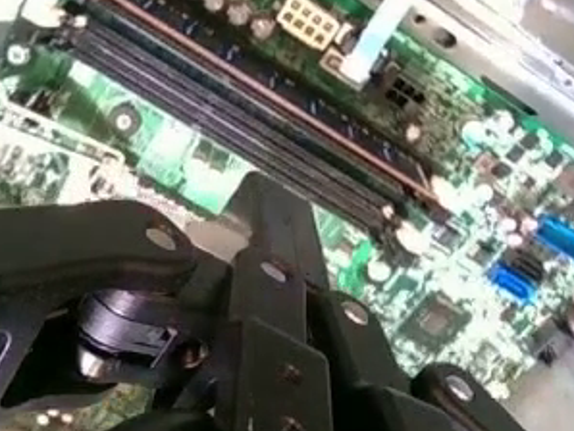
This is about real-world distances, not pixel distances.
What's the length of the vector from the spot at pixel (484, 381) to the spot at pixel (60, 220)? 0.260 metres
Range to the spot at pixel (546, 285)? 0.304 metres
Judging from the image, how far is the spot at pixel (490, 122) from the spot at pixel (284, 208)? 0.151 metres
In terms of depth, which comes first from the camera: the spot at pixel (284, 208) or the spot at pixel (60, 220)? the spot at pixel (60, 220)
